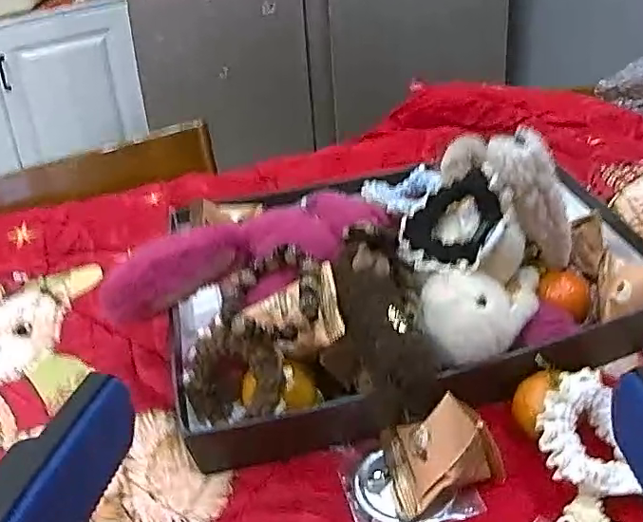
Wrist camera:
> Where in the image can you see the black scrunchie?
(x=452, y=219)
> Locate a magenta fuzzy toy and estimate the distance from the camera (centimetres).
(x=219, y=248), 34.0 centimetres
> quick check: the spot at (x=103, y=367) or the spot at (x=86, y=492) closer to cam?
the spot at (x=86, y=492)
> Can you tell how far the spot at (x=176, y=199) is from the camera in centimetres?
51.8 centimetres
> Can you tell how far the brown paper packet at (x=443, y=448) is from the camera in centimetres?
25.5 centimetres
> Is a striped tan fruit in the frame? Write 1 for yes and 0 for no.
0
